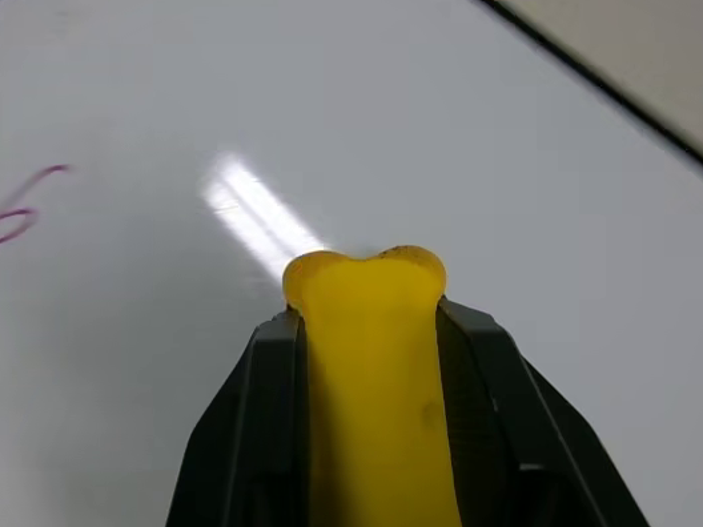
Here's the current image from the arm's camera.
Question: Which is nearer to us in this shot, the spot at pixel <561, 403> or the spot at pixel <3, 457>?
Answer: spot at pixel <561, 403>

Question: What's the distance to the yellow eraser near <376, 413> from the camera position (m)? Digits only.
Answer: 0.090

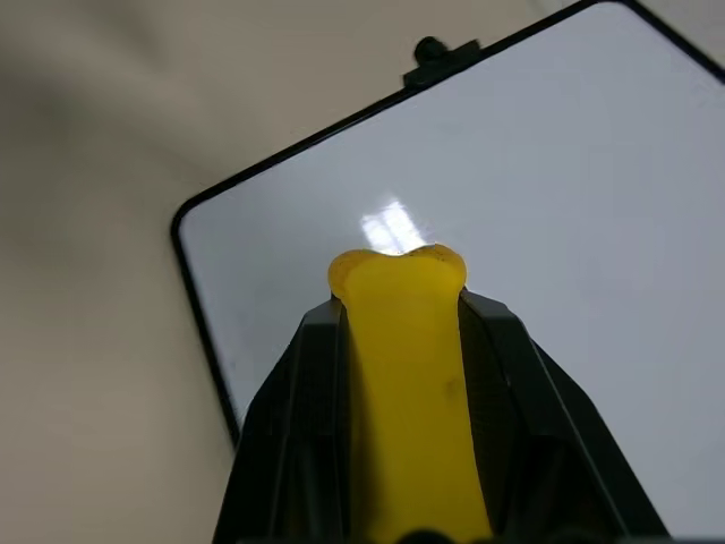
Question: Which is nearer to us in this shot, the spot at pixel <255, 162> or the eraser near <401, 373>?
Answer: eraser near <401, 373>

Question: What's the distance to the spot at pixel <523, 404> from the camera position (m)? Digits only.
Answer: 0.064

